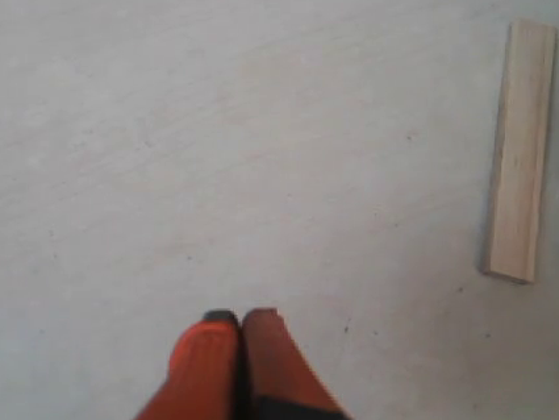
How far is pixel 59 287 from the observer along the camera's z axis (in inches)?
8.32

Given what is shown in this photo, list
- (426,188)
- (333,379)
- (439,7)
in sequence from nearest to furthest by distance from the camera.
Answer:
(333,379), (426,188), (439,7)

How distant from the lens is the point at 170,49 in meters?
0.24

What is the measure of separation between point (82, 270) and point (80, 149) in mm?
43

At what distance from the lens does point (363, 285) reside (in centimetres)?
23.2

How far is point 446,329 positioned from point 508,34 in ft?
0.41

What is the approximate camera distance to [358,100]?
24.9 cm

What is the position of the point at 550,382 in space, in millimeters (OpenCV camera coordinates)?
(93, 59, 236)

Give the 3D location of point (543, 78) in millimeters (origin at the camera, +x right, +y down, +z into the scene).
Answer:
(104, -52, 263)

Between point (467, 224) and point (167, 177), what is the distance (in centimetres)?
11.1

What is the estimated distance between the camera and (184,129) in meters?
0.23

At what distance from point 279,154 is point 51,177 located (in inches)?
3.20

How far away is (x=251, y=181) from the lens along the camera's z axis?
0.23 m

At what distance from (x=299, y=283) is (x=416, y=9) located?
0.403ft

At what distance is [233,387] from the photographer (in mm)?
93

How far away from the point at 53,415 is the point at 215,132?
0.358ft

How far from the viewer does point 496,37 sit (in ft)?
0.88

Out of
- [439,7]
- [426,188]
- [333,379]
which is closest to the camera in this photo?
[333,379]

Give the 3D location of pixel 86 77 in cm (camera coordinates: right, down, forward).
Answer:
(-7.0, -4.8, 23.0)

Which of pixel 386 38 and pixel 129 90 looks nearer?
pixel 129 90

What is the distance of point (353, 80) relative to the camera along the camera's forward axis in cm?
25.1

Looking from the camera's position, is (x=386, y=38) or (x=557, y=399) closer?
(x=557, y=399)
